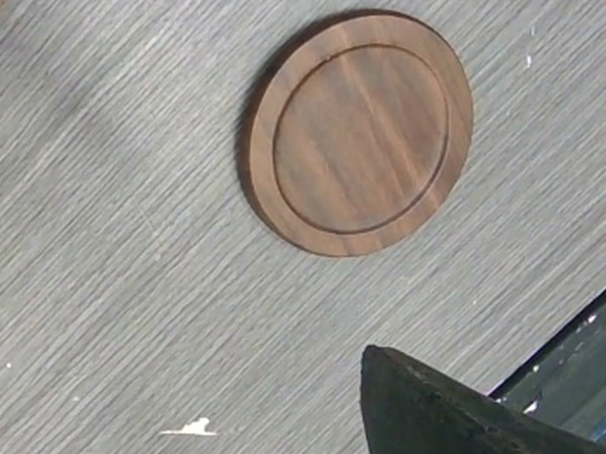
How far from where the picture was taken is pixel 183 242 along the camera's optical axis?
0.272 m

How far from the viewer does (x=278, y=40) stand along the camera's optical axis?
26.1 centimetres

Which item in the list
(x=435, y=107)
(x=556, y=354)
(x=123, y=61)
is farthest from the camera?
(x=556, y=354)

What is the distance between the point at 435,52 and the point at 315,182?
6.1 cm

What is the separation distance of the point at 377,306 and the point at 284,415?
60mm

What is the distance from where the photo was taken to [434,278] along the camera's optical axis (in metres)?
0.324

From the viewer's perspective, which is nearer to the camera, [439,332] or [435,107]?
[435,107]

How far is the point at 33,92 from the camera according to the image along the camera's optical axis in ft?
0.760

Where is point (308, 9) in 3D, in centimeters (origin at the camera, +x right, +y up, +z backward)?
(0.1, 7.3, -26.2)

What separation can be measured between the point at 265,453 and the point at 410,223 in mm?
115

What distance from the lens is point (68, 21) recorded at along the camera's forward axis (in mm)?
229

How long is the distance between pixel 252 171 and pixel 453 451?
17.0cm

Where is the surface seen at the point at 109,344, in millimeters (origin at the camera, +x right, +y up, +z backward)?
(-73, -44, -273)

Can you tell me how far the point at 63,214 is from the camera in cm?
24.9

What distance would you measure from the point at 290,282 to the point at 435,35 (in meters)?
0.103

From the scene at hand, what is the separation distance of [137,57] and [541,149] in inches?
6.66

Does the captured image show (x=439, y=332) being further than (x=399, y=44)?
Yes

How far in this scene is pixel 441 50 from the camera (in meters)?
0.281

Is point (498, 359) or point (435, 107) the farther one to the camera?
point (498, 359)

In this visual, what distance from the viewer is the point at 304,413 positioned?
322 mm

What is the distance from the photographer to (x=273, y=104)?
26.1cm

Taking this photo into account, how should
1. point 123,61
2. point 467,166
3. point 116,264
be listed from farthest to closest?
1. point 467,166
2. point 116,264
3. point 123,61

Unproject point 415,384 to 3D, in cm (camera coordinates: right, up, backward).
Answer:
(1.7, -2.5, -12.3)
